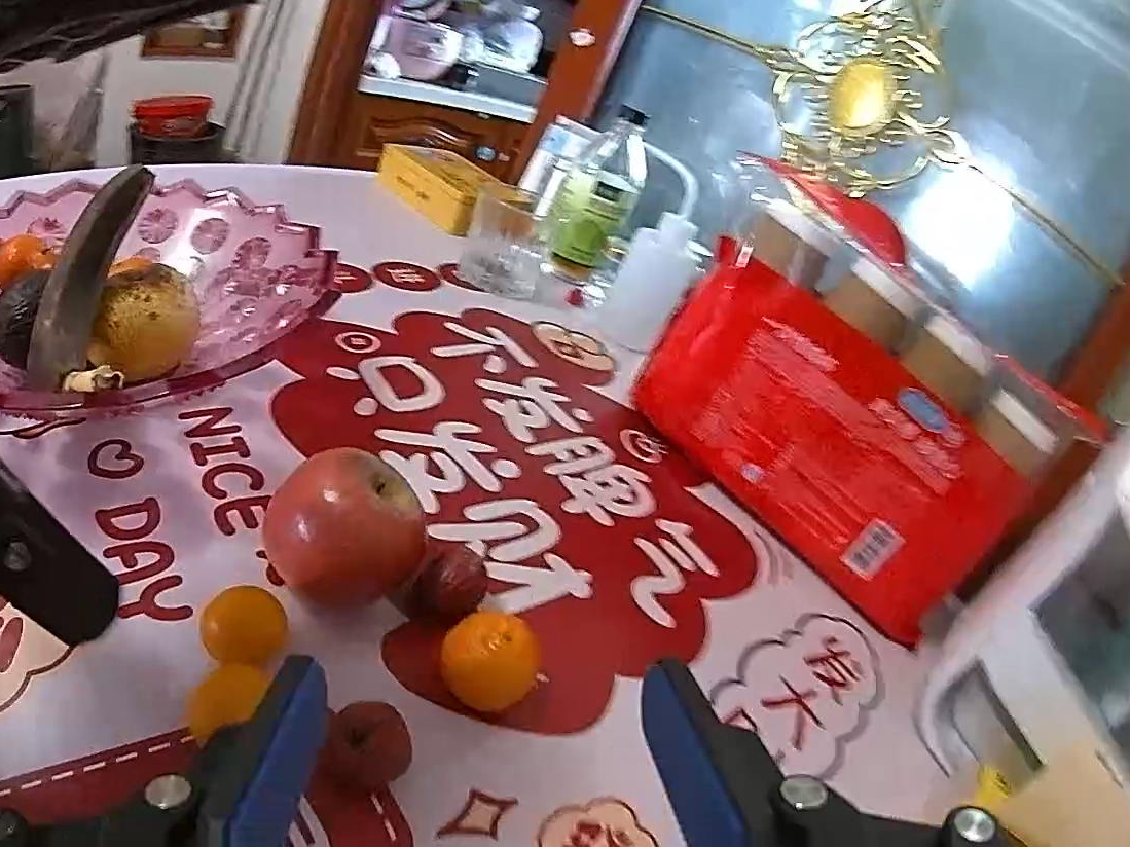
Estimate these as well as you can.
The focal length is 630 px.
Could you tell me the width of the large red apple at (340, 524) in centimetres? Tell me briefly.
Answer:
6.4 centimeters or so.
What's the distance from my viewpoint to the dark avocado at (15, 306) in centimetres? Tell me briefly.
Answer:
25.4 centimeters, roughly.
